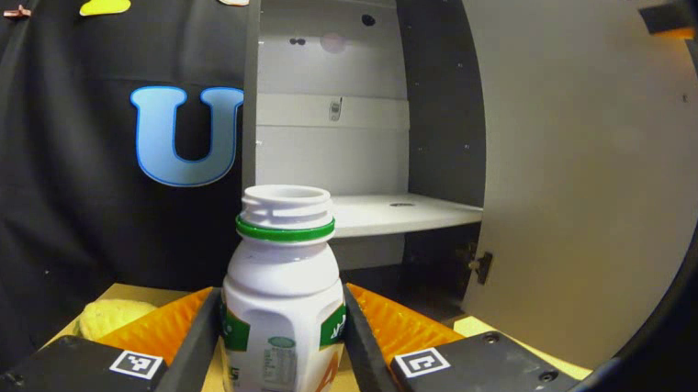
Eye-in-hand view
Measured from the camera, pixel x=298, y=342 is 10 cm away.
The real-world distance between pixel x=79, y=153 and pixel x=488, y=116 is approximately 93 cm.
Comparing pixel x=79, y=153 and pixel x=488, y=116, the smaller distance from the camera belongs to pixel x=488, y=116.
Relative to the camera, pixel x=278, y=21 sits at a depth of 53 cm.
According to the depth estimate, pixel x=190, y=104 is 64 cm from the camera.
